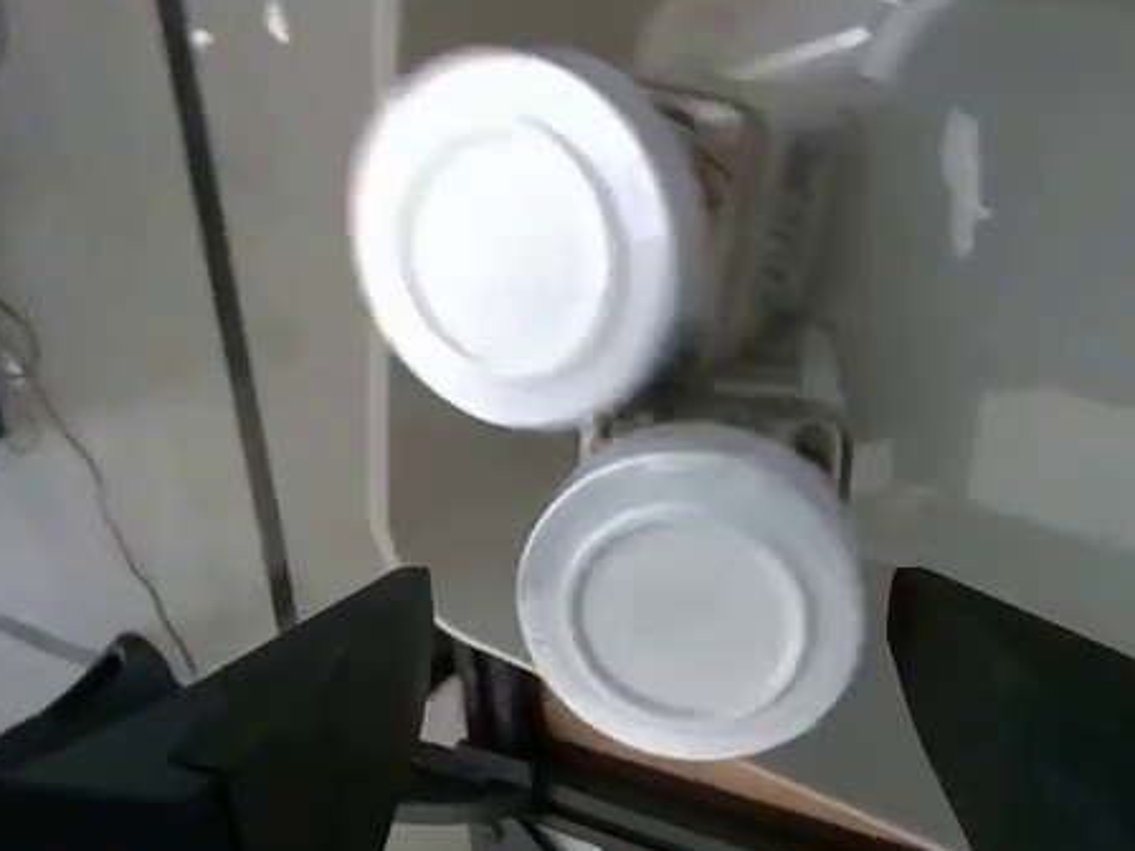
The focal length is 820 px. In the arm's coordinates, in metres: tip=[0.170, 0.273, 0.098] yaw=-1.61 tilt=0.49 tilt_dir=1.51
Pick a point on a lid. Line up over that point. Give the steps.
Lid: at (690, 583)
Spot straight below the gripper: (675, 599)
Error right in the image: about 0.008 m
Error up in the image: about 0.010 m
Image right, in the arm's axes = (cos(yaw), sin(yaw)) = (cos(-1.61), sin(-1.61)) = (-0.039, -0.999)
Image up, in the arm's axes = (-sin(yaw), cos(yaw)) = (0.999, -0.039)
Move = error right * image right + error up * image up = 0.008 * (-0.039, -0.999) + 0.010 * (0.999, -0.039) = (0.010, -0.008) m
Target = tip + move = (0.170, 0.273) + (0.010, -0.008) = (0.180, 0.265) m
Length of the move = sqrt(0.010^2 + (-0.008)^2) = 0.013 m
Lined up already (within 0.02 m)? 0.013 < 0.02, so yes
